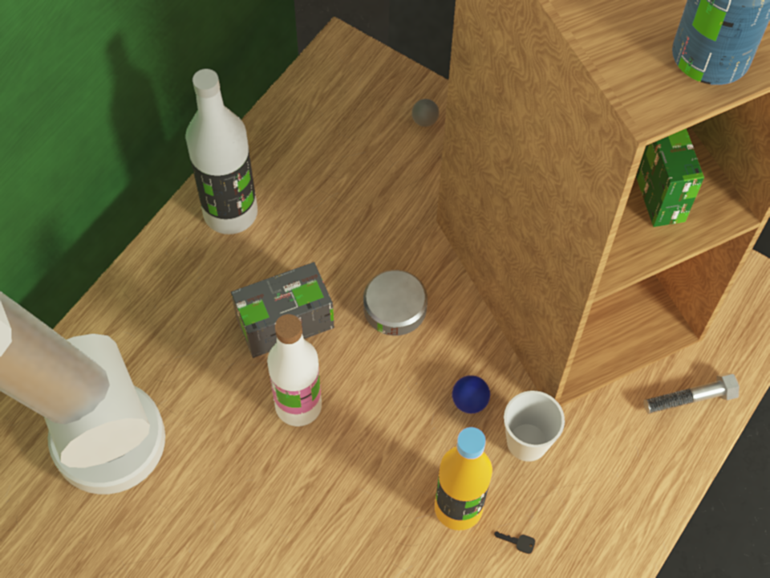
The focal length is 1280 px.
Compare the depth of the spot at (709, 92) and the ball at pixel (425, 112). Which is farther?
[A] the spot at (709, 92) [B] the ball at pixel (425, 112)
[B] the ball at pixel (425, 112)
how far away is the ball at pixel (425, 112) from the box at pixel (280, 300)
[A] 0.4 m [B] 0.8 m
[A] 0.4 m
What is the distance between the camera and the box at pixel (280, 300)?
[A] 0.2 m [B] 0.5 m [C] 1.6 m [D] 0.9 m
[C] 1.6 m
